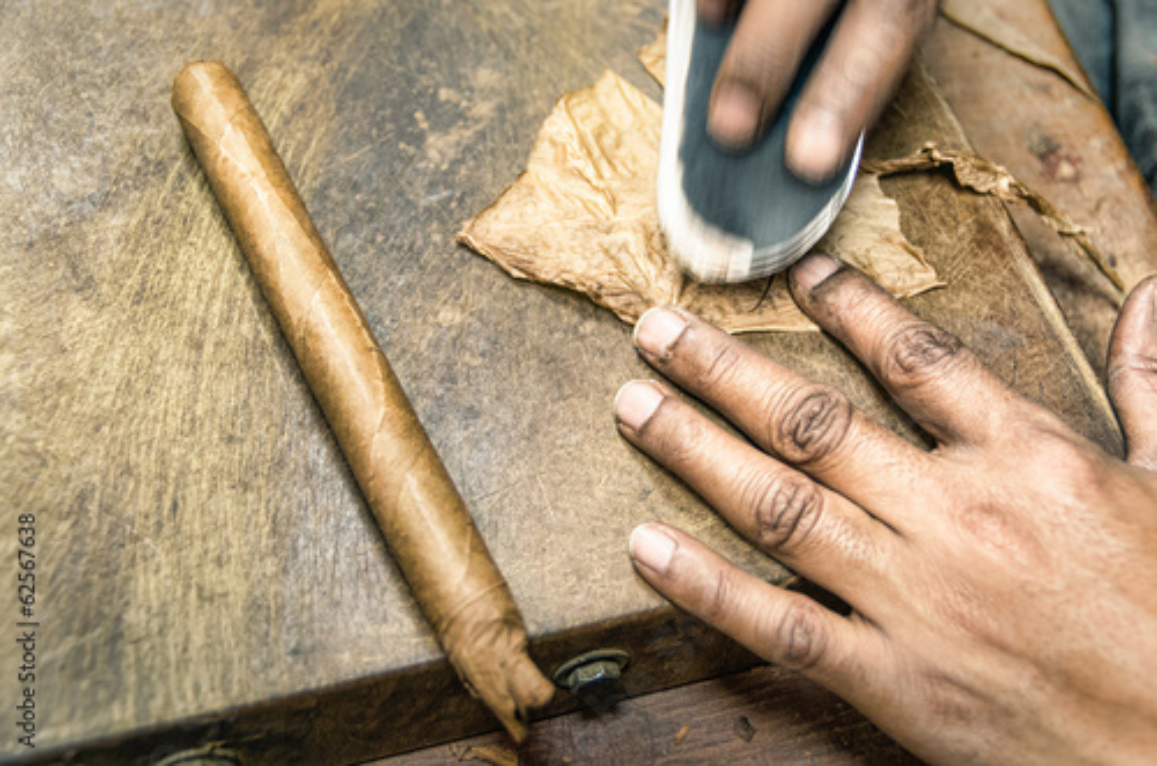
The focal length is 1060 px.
In this image, the depth of the metal screw at column 595, row 676 is roughly 24cm.
The tobacco leaf wrapper at column 359, row 401 has a depth from the camera of 23cm.
The distance between the lens and the surface at column 577, row 320 is 27cm.
The distance between the lens and the tobacco leaf scrap at column 625, row 237 is 28cm.
The camera is separated from the surface at column 84, row 470 by 24cm.
The tobacco leaf scrap at column 625, row 237 lies at a distance from the tobacco leaf wrapper at column 359, row 401 of about 9cm.
